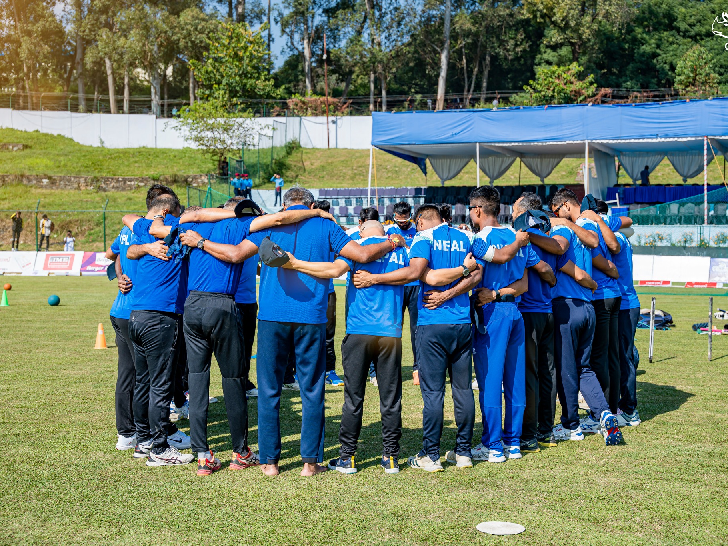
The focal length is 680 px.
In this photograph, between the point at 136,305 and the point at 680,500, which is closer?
the point at 680,500

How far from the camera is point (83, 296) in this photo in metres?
19.1

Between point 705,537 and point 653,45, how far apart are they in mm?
56821

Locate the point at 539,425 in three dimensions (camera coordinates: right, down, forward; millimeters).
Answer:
(1595, 1382, 6146)

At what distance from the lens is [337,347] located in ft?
36.9

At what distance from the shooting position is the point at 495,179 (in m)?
39.8

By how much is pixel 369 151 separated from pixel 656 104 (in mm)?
26428

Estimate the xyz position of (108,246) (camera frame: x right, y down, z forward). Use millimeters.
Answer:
(-13082, -1352, 35097)

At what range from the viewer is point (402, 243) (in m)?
5.56

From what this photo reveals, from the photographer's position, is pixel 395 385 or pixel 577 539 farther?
pixel 395 385

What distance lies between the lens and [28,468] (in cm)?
530

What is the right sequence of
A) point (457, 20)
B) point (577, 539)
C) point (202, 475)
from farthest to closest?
point (457, 20)
point (202, 475)
point (577, 539)

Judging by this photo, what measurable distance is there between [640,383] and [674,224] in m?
14.9

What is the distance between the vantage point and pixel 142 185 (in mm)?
42138

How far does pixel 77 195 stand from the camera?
132ft

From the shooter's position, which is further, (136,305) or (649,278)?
(649,278)

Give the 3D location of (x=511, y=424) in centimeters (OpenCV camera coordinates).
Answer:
(126, 130, 580)

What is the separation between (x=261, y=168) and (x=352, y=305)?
38434mm

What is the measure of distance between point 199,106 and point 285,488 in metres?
41.4

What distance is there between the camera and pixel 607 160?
107ft

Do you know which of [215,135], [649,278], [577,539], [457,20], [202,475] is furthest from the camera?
[457,20]

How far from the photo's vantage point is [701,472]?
5.20m

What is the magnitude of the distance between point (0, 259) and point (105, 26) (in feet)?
136
